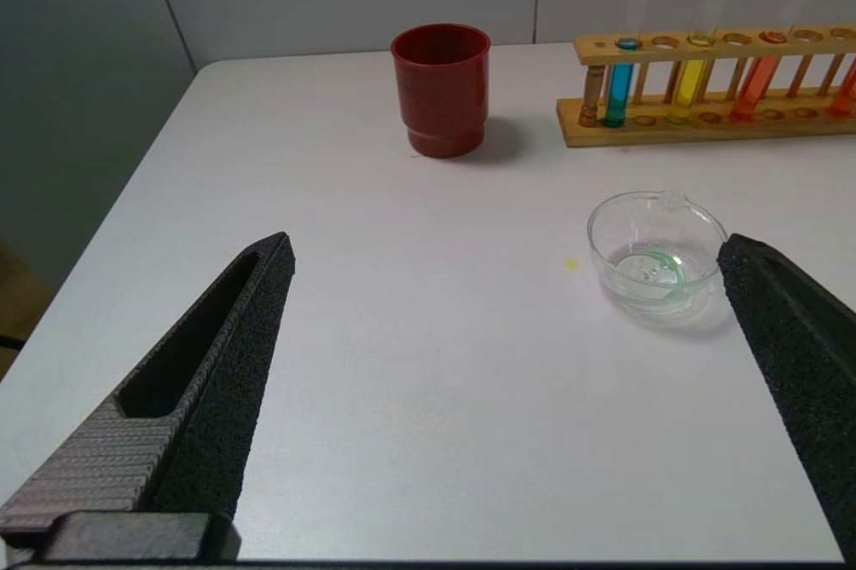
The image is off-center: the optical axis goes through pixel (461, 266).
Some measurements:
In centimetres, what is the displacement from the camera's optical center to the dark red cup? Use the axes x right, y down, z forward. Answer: -2.6, -12.3, 46.2
